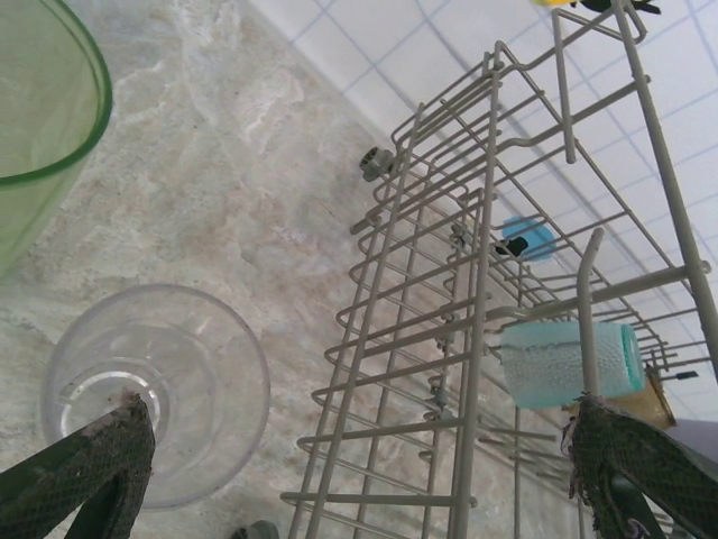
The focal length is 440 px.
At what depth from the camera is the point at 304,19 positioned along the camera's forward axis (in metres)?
0.45

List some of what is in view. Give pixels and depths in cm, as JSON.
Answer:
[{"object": "light green cup", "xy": [39, 112], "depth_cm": 15.4}]

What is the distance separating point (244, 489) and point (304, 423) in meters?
0.06

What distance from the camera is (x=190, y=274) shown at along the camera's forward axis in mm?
283

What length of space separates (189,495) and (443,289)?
1.132 ft

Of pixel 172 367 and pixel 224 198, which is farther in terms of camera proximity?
pixel 224 198

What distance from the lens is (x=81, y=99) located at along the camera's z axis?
0.14m

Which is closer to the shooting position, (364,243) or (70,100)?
(70,100)

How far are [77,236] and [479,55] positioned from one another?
389 mm

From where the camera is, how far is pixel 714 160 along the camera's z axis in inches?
17.94

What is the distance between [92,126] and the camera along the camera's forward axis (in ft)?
0.43

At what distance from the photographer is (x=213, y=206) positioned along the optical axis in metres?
0.32

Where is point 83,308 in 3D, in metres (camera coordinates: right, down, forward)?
(-0.148, 0.020, 0.236)

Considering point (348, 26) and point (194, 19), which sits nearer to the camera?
point (194, 19)

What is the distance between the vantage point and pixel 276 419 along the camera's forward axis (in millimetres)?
288

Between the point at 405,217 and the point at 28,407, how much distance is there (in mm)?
335

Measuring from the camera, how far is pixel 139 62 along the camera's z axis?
1.035 feet

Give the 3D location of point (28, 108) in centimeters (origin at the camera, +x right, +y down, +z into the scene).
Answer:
(-11.8, -5.8, 15.5)
